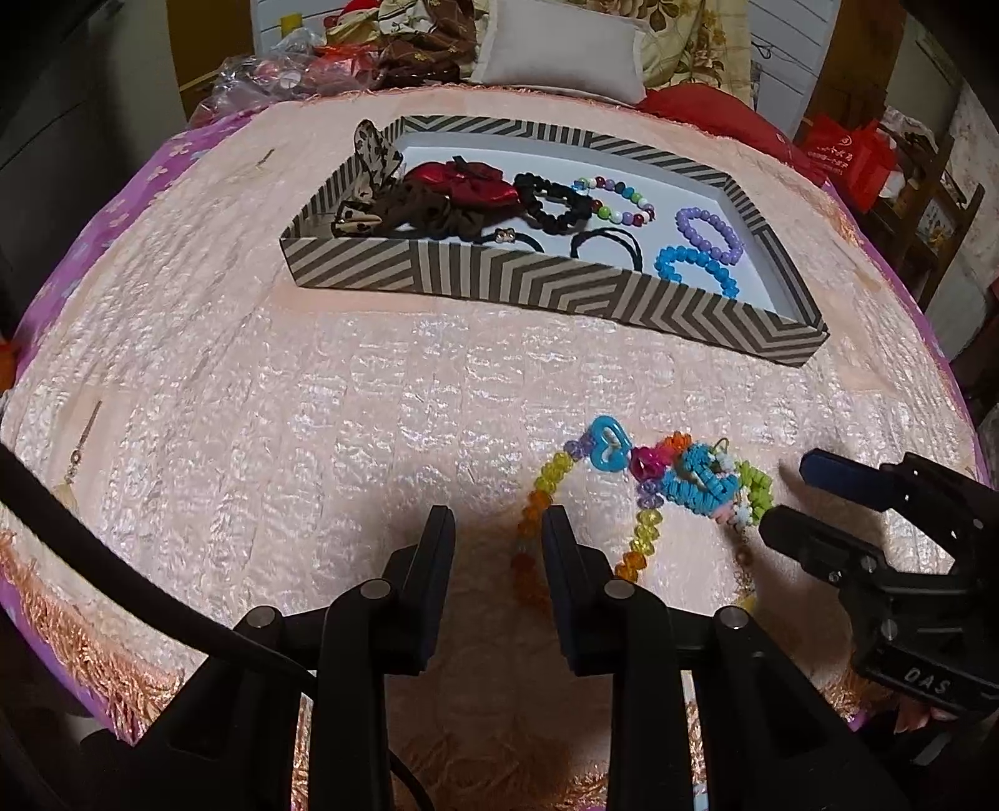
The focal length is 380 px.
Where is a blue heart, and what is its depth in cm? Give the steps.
Location: (609, 443)
Edges: (609, 415), (610, 472)
Apparent size = √((610 - 609)² + (472 - 415)²) = 57 px
Physical size ≈ 2.4 cm
Distance = focal length × physical size / apparent size = 380 × 2.4 / 57 = 16.0 cm
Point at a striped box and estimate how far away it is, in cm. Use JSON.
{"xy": [474, 274], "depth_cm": 17.9}
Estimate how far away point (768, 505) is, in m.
0.146
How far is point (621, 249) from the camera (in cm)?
23.2
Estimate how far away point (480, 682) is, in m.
0.112
